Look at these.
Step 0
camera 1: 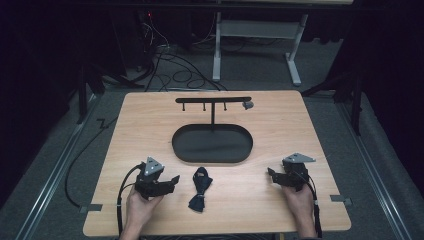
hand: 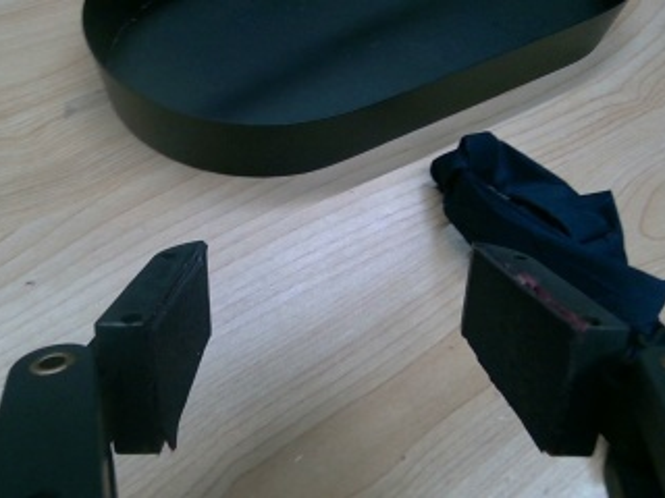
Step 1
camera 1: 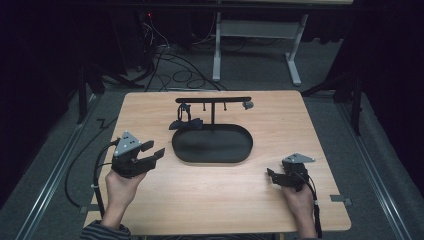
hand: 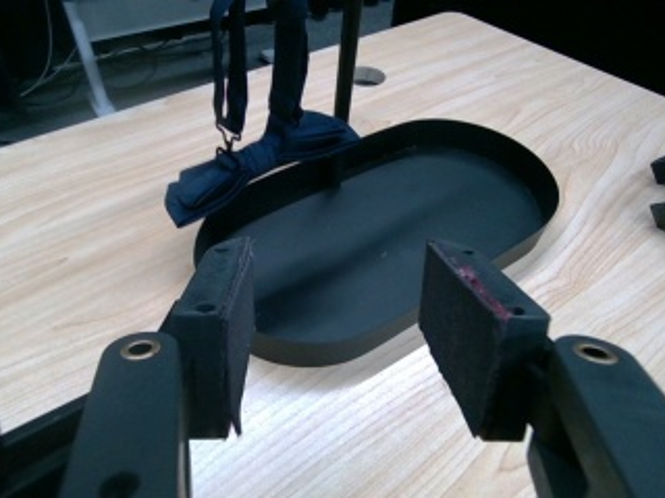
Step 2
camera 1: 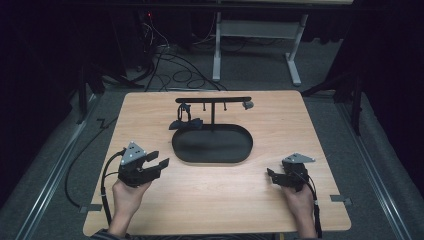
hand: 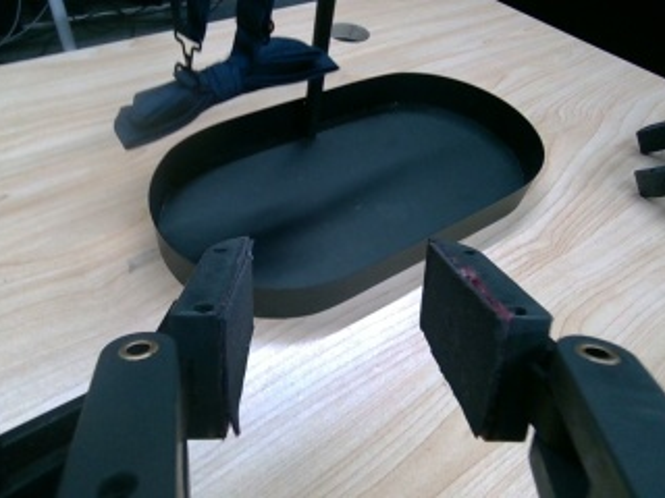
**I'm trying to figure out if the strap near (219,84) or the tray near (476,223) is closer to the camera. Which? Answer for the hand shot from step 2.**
the strap

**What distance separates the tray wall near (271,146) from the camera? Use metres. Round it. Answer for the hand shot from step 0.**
0.17 metres

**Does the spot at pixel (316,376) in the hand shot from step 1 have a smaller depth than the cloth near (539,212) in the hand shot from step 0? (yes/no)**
no

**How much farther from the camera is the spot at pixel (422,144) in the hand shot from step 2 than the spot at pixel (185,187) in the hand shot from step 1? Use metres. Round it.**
0.13 metres

